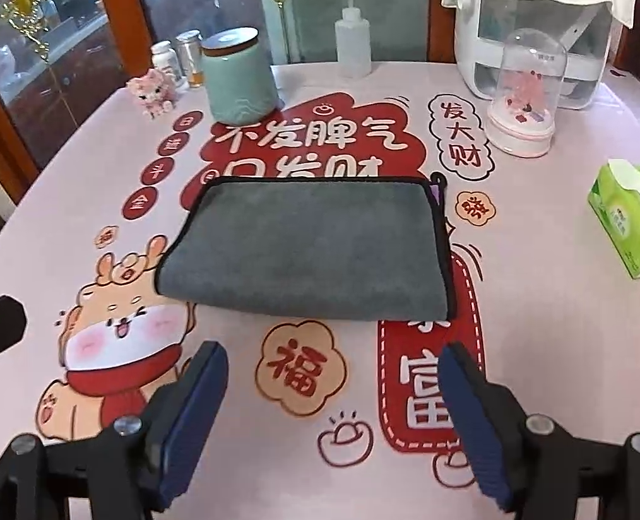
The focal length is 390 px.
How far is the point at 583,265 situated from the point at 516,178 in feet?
0.49

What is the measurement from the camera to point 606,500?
6.1 cm

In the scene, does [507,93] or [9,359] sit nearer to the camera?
[9,359]

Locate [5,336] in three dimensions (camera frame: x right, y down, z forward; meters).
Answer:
(-0.117, 0.029, 0.106)

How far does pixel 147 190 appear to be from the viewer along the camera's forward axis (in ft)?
1.67

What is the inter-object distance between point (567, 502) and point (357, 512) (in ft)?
0.81

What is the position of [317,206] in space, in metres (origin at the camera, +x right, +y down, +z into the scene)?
(-0.003, -0.061, 0.436)

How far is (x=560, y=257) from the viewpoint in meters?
0.37

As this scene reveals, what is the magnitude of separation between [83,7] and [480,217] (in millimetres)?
1014

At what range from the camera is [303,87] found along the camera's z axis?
639 millimetres

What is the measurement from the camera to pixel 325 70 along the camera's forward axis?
0.68 m

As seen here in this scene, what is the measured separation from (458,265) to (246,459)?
0.896 ft

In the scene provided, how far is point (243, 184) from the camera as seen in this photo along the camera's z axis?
47.4 cm

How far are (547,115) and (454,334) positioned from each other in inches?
13.51

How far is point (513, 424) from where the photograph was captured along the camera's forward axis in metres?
0.08

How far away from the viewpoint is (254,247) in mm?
402

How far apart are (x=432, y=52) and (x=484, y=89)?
19.5 centimetres

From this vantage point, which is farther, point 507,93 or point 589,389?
point 507,93

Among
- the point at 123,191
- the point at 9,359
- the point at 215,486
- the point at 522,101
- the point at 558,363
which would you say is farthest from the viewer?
the point at 123,191

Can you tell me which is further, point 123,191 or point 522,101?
point 123,191

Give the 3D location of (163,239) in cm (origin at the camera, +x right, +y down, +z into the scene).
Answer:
(-19.1, -2.4, 44.4)

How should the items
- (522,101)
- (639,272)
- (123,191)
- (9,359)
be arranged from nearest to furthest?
1. (639,272)
2. (9,359)
3. (522,101)
4. (123,191)

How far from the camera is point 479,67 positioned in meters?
0.52
